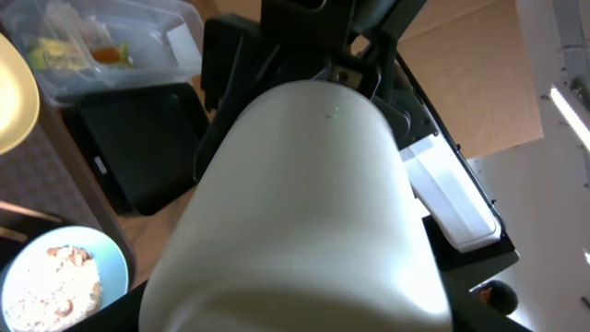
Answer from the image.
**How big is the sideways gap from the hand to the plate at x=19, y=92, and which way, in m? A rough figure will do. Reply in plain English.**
It's 0.33 m left.

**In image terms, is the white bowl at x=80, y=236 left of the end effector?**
Yes.

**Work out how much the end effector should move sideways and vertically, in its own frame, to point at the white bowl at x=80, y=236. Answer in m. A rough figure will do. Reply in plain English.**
Go 0.25 m left and 0.15 m down.

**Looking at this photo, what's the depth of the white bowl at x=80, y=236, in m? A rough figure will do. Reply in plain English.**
The depth is 0.35 m.

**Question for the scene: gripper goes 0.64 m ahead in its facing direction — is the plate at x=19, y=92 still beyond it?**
No.

